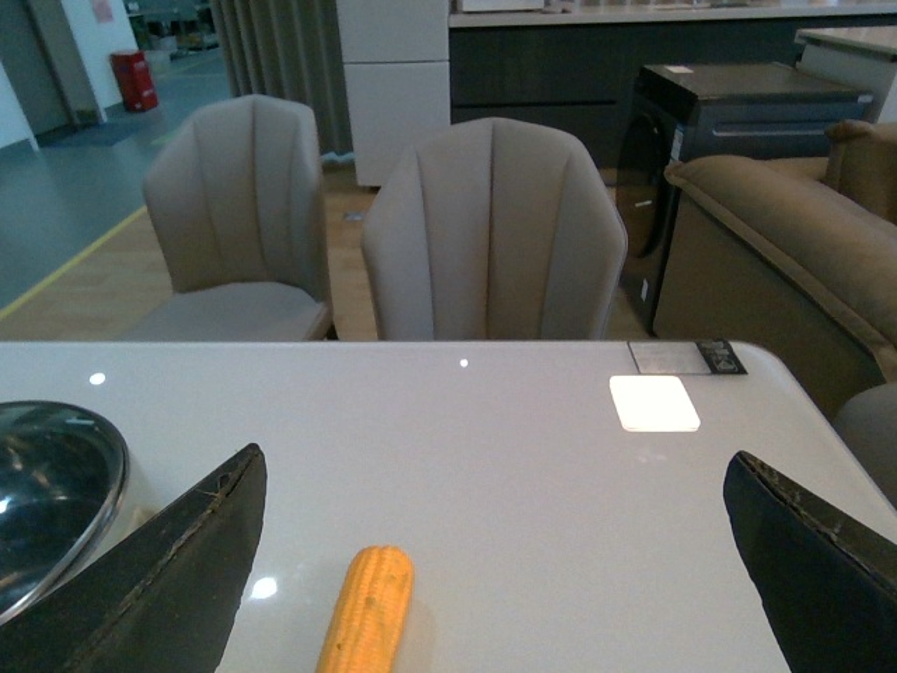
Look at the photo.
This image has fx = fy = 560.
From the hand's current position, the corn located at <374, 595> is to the left.
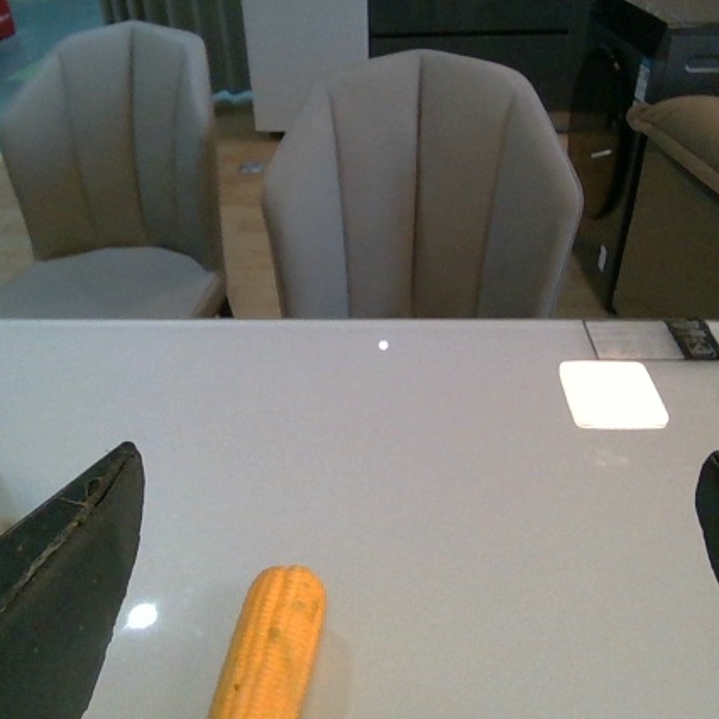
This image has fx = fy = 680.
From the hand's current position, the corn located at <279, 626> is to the left.
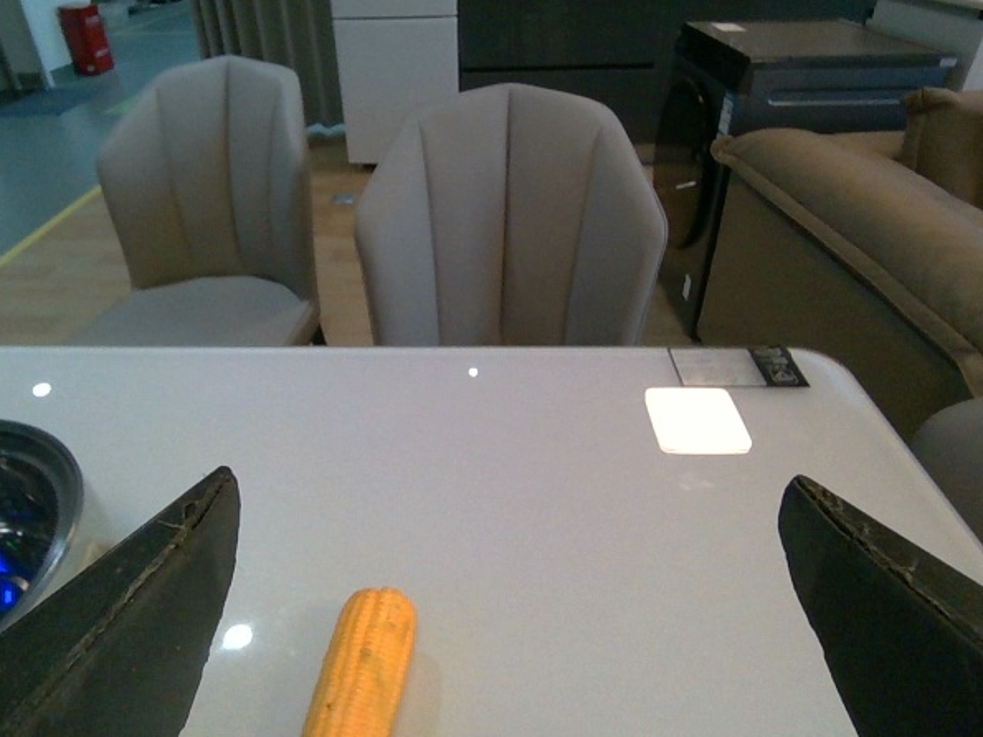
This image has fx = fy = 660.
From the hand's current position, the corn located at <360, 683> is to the left.
